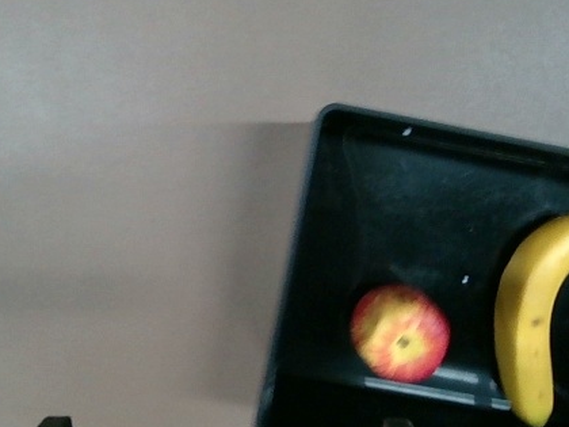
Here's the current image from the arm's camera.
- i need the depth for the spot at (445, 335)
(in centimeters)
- 39.6 centimeters
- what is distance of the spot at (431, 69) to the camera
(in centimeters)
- 42.4 centimeters
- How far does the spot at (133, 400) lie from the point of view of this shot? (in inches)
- 18.5 inches
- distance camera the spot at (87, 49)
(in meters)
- 0.419 meters
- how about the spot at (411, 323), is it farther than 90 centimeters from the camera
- no
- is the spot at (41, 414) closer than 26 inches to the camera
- yes
